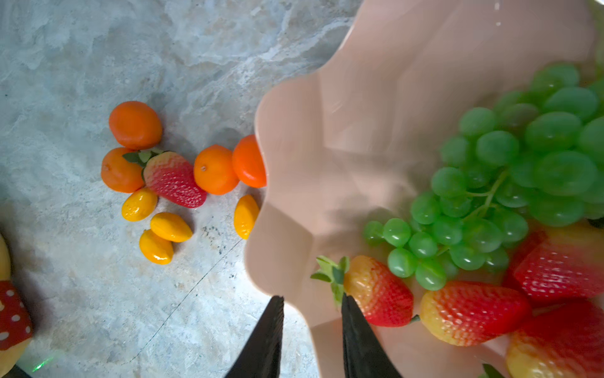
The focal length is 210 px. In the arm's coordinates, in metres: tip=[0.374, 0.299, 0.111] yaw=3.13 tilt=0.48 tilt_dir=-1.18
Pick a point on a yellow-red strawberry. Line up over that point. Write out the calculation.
Yellow-red strawberry: at (361, 277)
Going straight down, the gripper lands at: (325, 256)
Offset right in the image ≈ 0.026 m
Offset up in the image ≈ -0.008 m
Image right, in the arm's axes = (cos(yaw), sin(yaw)) = (cos(3.13), sin(3.13)) = (-1.000, 0.012)
Image up, in the arm's axes = (-sin(yaw), cos(yaw)) = (-0.012, -1.000)
Move = offset right * image right + offset up * image up = 0.026 * (-1.000, 0.012) + (-0.008) * (-0.012, -1.000) = (-0.026, 0.008) m
New position = tip + move = (0.374, 0.299) + (-0.026, 0.008) = (0.348, 0.307) m
Distance to move = sqrt((-0.026)^2 + 0.008^2) = 0.027 m
Lined up already (within 0.02 m)? 0.027 >= 0.02, so no
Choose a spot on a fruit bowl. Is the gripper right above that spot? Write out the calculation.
Fruit bowl: at (355, 125)
Going straight down, the gripper lands at: (325, 256)
Offset right in the image ≈ 0.022 m
Offset up in the image ≈ 0.091 m
Image right, in the arm's axes = (cos(yaw), sin(yaw)) = (cos(3.13), sin(3.13)) = (-1.000, 0.012)
Image up, in the arm's axes = (-sin(yaw), cos(yaw)) = (-0.012, -1.000)
Move = offset right * image right + offset up * image up = 0.022 * (-1.000, 0.012) + 0.091 * (-0.012, -1.000) = (-0.023, -0.091) m
New position = tip + move = (0.374, 0.299) + (-0.023, -0.091) = (0.351, 0.208) m
Distance to move = sqrt((-0.023)^2 + (-0.091)^2) = 0.094 m
Lined up (within 0.02 m)? 0.094 >= 0.02, so no
